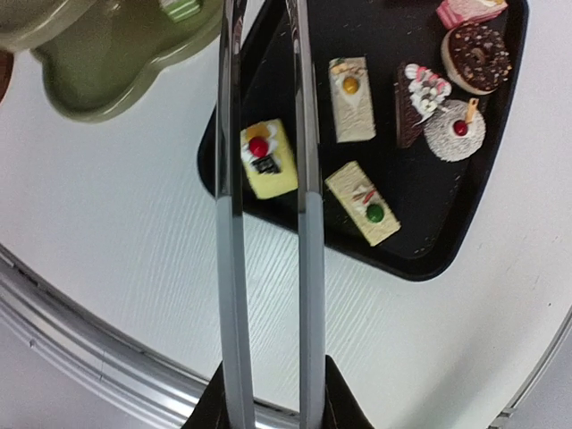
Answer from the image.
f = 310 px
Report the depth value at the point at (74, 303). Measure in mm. approx. 309 millimetres
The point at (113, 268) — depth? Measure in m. approx. 0.294 metres
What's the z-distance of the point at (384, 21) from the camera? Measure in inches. approx. 9.3 inches
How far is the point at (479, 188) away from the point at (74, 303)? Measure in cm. approx. 45.3 centimetres
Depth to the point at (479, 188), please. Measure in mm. approx. 230 millimetres
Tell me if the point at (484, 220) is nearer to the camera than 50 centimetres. yes
